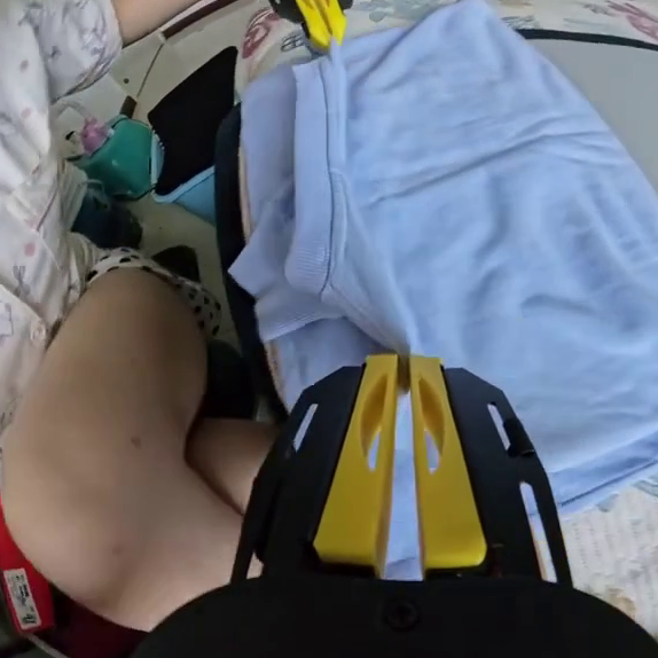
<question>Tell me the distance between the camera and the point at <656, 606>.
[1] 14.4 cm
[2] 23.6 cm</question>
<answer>1</answer>
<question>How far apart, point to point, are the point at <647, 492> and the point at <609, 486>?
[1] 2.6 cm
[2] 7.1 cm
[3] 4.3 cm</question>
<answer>2</answer>
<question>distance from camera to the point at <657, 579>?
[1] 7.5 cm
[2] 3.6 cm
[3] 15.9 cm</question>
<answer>3</answer>
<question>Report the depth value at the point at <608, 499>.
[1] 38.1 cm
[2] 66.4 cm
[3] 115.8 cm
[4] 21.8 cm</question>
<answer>4</answer>
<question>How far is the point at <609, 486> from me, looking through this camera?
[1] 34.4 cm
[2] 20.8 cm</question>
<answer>2</answer>
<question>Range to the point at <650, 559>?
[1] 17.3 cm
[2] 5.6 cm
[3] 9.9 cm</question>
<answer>1</answer>
